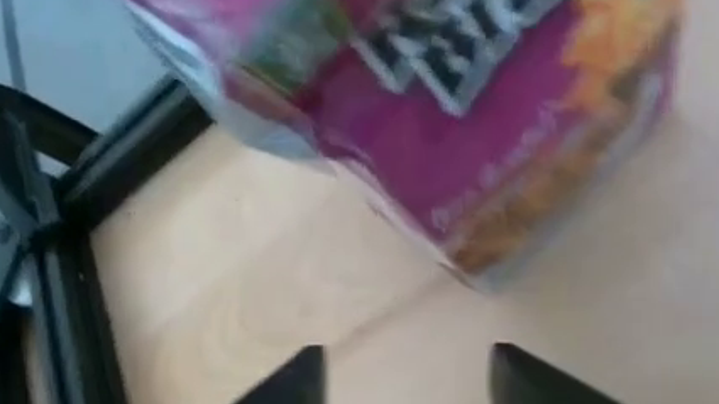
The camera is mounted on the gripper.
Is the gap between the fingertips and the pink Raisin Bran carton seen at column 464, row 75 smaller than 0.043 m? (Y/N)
N.

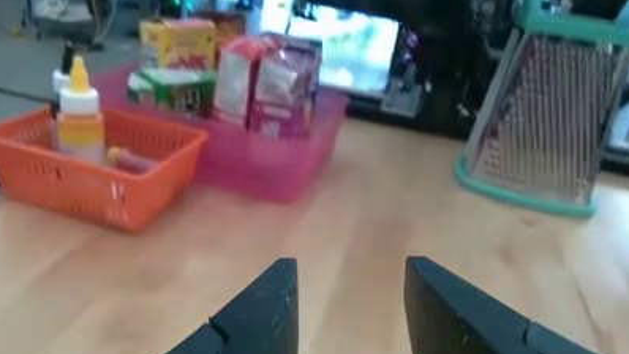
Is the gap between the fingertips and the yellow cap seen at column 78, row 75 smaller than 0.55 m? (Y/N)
Y.

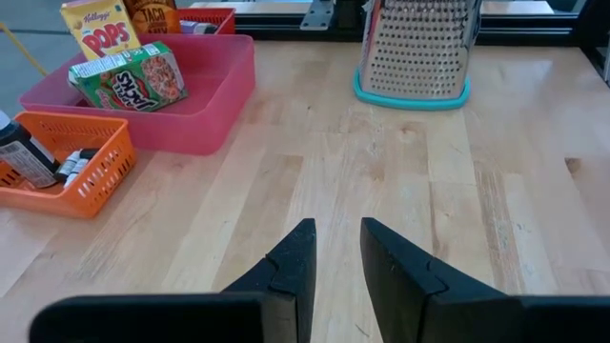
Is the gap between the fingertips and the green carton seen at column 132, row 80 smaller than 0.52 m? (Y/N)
Y.

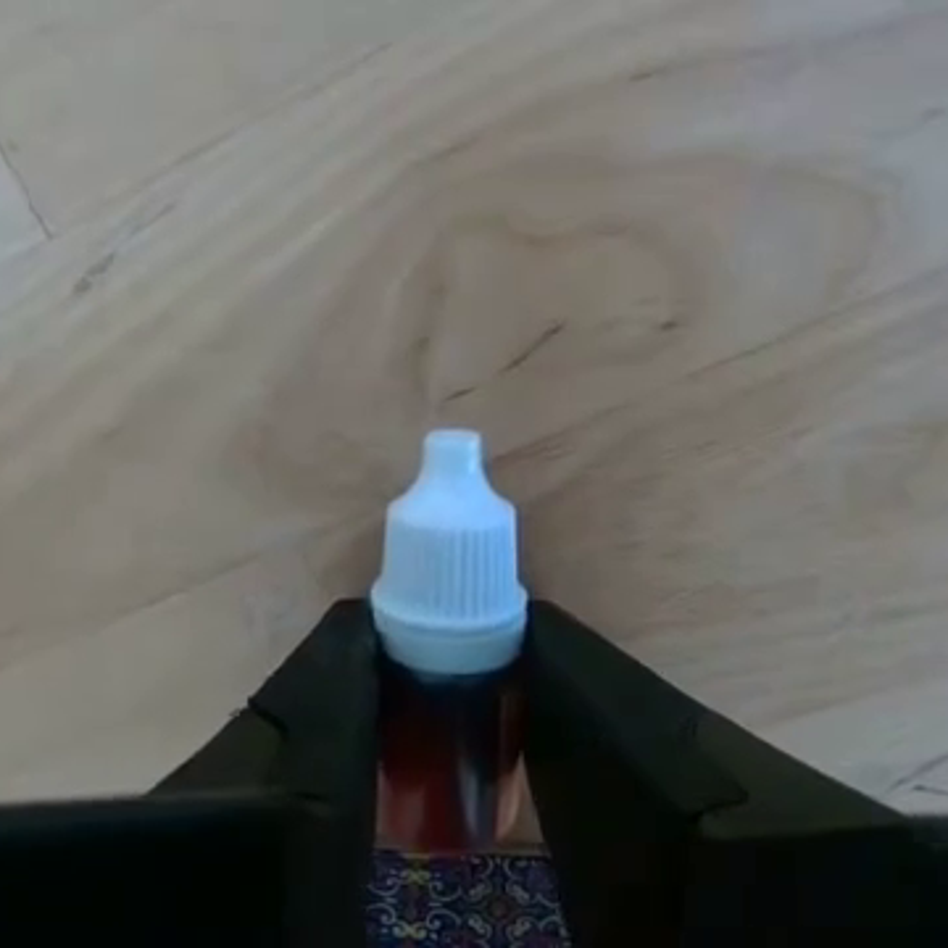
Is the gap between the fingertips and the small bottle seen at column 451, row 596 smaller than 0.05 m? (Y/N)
Y.

